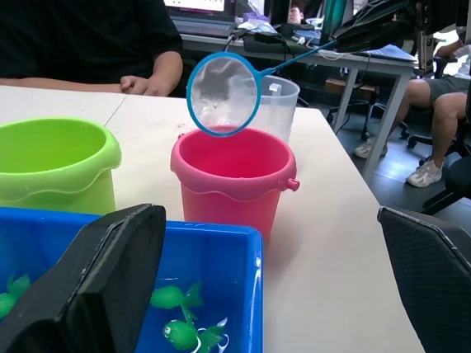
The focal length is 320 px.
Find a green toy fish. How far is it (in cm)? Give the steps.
Pixel: (182, 334)
Edges: (171, 321), (214, 346)
Apparent size = √((214 − 171)² + (346 − 321)²) = 50 px
Actual size ≈ 3.1 cm
Depth = focal length × actual size ÷ apparent size = 320 × 3.1 ÷ 50 = 19.8 cm
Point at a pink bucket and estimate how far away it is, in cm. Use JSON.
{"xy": [248, 167], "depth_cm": 33.1}
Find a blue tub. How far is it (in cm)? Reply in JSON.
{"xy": [220, 256], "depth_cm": 21.5}
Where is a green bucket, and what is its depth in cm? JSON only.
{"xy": [55, 181], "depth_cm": 22.8}
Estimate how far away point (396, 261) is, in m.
0.089
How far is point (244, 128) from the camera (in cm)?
31.4
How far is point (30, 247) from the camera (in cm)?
22.0
